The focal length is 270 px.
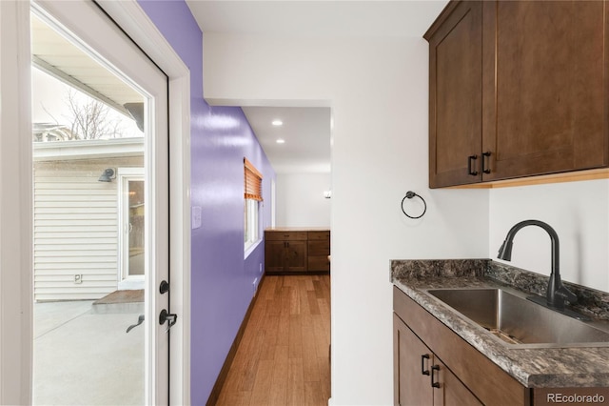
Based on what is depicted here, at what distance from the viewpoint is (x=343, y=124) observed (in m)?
1.66

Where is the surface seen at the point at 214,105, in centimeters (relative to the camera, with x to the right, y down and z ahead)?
(-58, -63, 177)

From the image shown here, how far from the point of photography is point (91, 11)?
2.72ft

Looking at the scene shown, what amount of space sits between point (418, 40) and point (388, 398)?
218cm

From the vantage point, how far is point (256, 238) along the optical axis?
474cm

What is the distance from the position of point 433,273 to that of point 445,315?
623mm

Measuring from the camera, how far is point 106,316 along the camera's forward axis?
3.18 feet

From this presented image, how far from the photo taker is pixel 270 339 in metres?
2.75

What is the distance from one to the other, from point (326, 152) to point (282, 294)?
2482 mm

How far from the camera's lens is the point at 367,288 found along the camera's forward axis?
167 cm

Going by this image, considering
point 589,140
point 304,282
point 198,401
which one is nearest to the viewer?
point 589,140

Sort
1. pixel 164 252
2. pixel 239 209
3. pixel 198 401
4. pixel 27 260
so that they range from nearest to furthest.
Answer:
pixel 27 260
pixel 164 252
pixel 198 401
pixel 239 209

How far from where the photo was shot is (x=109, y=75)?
0.95m

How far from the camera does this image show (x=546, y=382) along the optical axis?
714 millimetres

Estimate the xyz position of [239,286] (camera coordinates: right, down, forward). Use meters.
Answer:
(-0.66, 0.84, 2.75)

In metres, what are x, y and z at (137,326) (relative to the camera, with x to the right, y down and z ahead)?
(-0.69, 0.51, 1.14)

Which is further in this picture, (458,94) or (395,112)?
(395,112)

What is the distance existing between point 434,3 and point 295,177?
235 inches

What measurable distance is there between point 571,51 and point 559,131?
9.4 inches

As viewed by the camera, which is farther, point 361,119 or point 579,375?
point 361,119

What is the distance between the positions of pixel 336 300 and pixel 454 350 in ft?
2.40

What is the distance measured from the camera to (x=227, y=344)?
2.24 meters

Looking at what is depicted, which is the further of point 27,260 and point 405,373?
point 405,373
